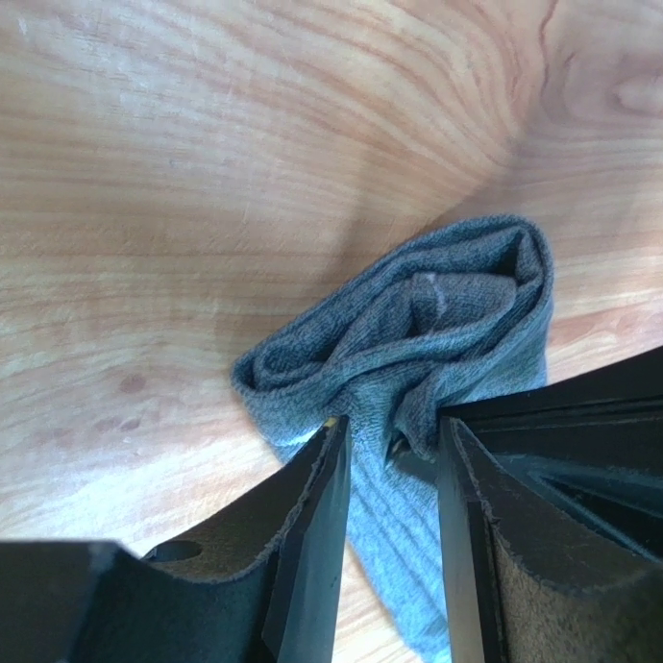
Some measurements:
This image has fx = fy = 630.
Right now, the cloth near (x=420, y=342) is 0.02 m from the gripper tips.
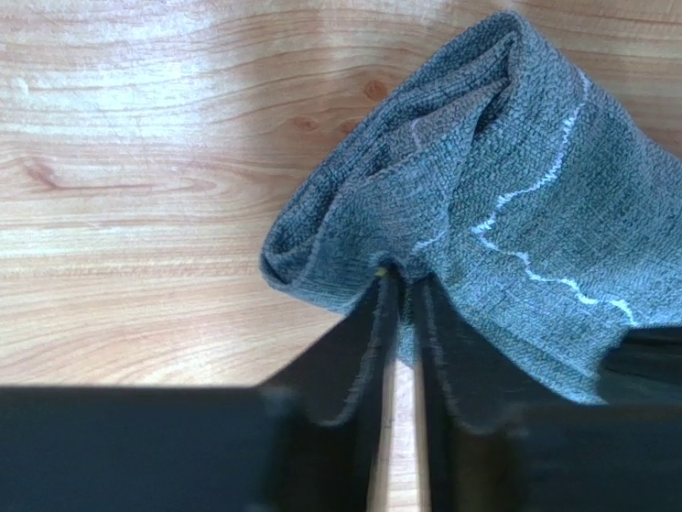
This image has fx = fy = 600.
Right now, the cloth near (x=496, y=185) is 0.04 m from the gripper tips.
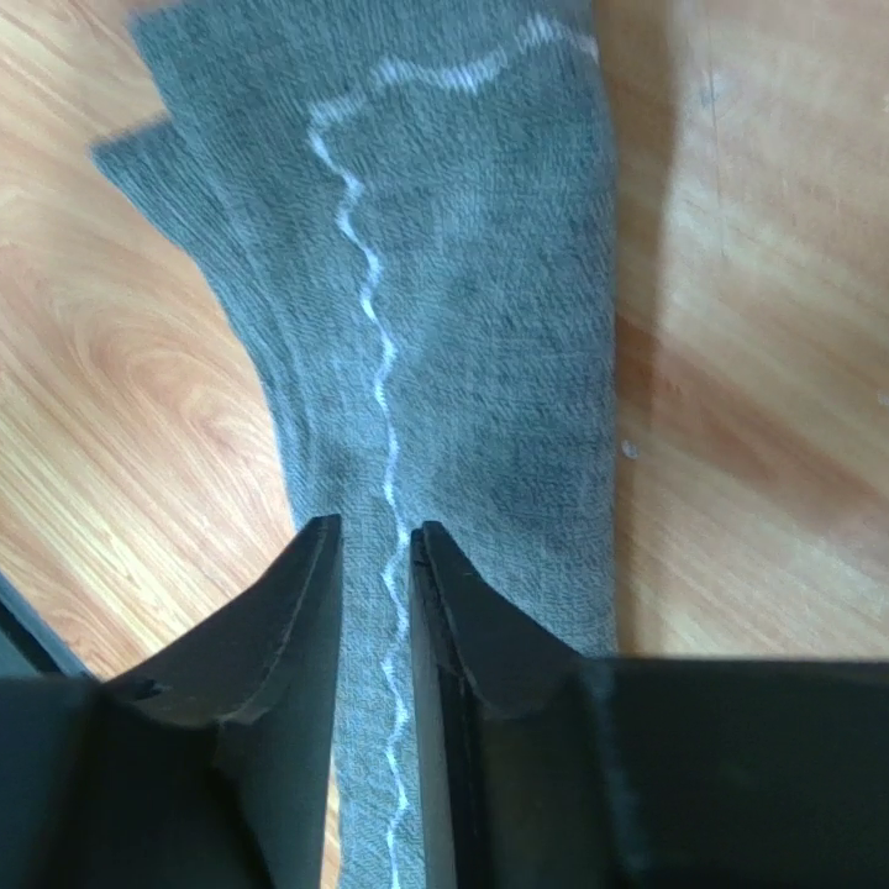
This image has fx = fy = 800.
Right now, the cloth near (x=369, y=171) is 0.07 m from the gripper tips.
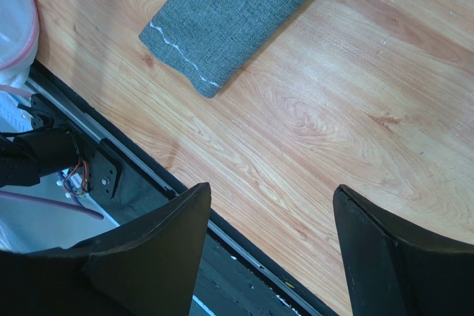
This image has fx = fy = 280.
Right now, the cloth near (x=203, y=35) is 0.17 m from the gripper tips.
